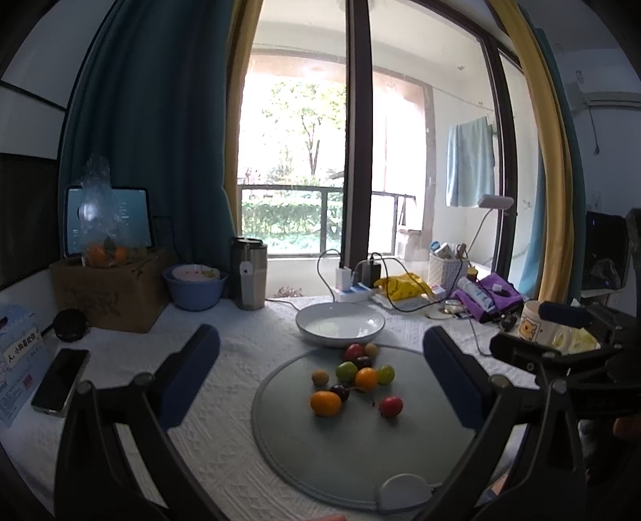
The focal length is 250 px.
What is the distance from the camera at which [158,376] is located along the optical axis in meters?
0.069

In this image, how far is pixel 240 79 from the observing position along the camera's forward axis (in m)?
0.445

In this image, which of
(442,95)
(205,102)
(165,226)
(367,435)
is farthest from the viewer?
(442,95)

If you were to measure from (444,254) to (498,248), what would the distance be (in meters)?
0.621

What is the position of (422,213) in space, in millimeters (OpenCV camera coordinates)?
(1057, -456, 2307)

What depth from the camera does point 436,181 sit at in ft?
7.174

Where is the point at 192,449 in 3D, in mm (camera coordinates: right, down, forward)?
(-136, 206, 177)

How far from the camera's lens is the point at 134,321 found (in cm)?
36.7

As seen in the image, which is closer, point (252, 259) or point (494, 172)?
point (252, 259)

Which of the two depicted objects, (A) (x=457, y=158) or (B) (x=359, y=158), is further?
(A) (x=457, y=158)

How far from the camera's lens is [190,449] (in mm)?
178

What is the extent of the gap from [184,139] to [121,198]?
218mm

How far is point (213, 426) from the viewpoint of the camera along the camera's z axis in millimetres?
221

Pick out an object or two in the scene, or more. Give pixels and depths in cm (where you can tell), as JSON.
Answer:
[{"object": "phone", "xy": [60, 379]}, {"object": "round grey mat", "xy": [353, 453], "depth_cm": 19.9}, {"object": "empty white bowl", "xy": [339, 323], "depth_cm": 50.6}]

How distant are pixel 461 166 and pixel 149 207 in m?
1.999

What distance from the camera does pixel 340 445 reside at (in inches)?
8.30

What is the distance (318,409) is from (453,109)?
106.84 inches

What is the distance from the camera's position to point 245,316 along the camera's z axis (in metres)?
0.525
